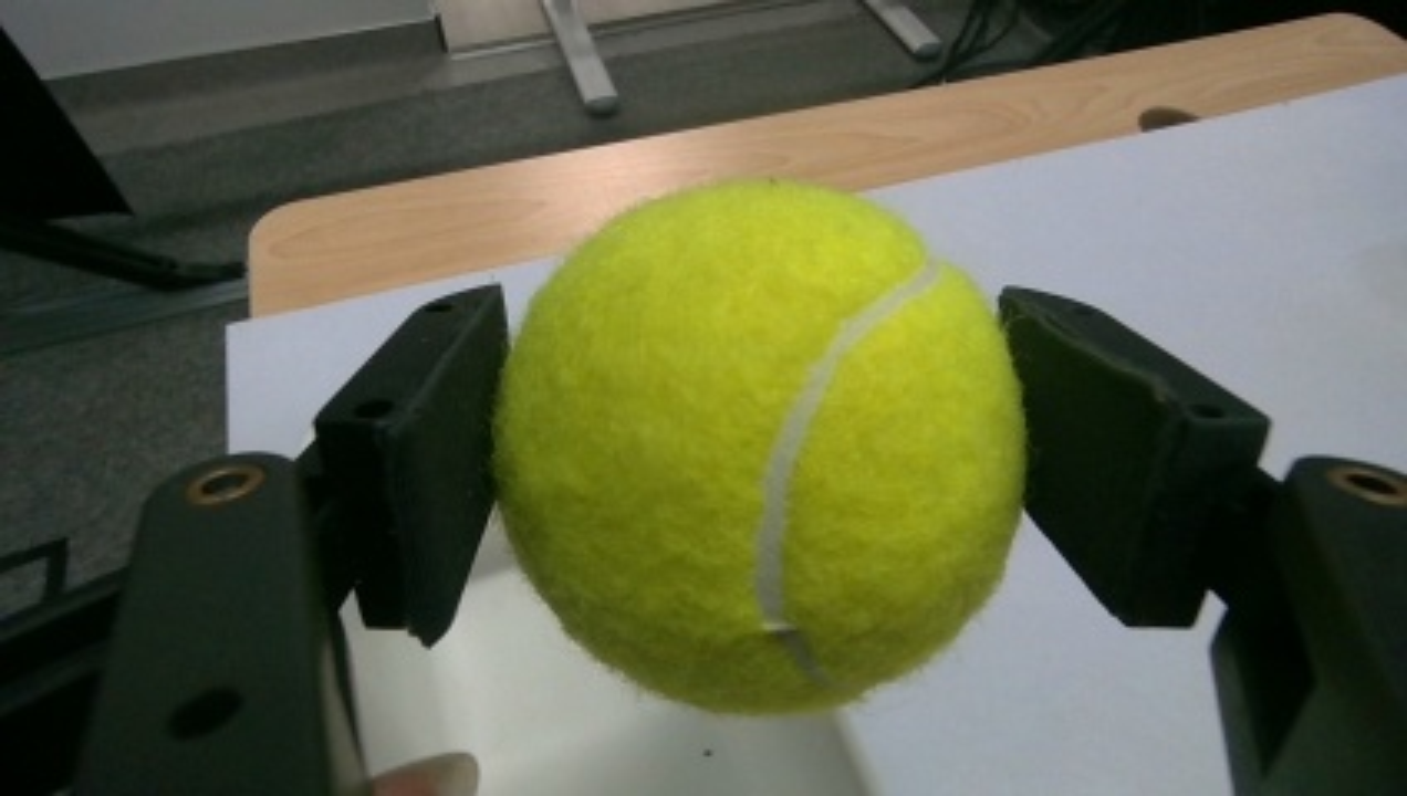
The span of the tennis ball at x=758, y=432 from edge to edge is 5.5 centimetres.
